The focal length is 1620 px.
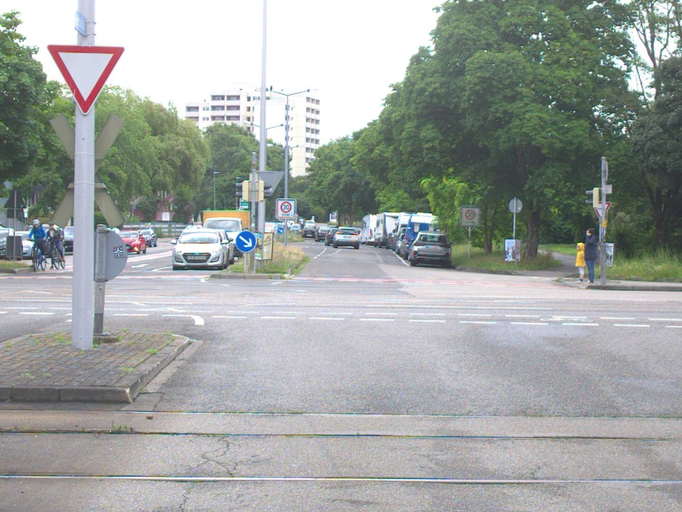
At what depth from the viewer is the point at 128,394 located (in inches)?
540

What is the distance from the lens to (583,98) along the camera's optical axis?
64.0 meters

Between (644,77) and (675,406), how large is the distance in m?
57.7

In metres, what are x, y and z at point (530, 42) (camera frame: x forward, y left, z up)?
(67.02, -7.82, 8.76)

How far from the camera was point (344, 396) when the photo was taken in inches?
563

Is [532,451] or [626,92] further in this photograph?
[626,92]

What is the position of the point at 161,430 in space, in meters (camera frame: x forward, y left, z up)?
(12.06, 1.34, -1.29)

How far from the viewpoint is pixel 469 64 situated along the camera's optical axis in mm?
66689

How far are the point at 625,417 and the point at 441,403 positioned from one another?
63.1 inches

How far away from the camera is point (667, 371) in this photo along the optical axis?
649 inches

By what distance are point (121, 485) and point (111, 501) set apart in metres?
0.52

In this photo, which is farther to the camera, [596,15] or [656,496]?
[596,15]

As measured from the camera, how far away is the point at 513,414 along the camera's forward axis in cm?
1356

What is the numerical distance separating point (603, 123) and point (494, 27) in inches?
251

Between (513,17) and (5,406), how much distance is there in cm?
5523

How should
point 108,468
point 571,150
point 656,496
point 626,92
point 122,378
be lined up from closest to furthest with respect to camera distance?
1. point 656,496
2. point 108,468
3. point 122,378
4. point 626,92
5. point 571,150

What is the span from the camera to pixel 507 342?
18.9 m

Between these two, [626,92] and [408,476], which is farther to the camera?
[626,92]

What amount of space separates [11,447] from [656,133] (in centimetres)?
5333

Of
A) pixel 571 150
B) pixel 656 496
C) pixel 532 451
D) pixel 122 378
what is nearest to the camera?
pixel 656 496

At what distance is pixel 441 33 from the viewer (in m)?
72.0

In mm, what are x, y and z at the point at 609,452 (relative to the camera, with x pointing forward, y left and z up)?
(11273, -1865, -1355)

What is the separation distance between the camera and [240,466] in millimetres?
10327
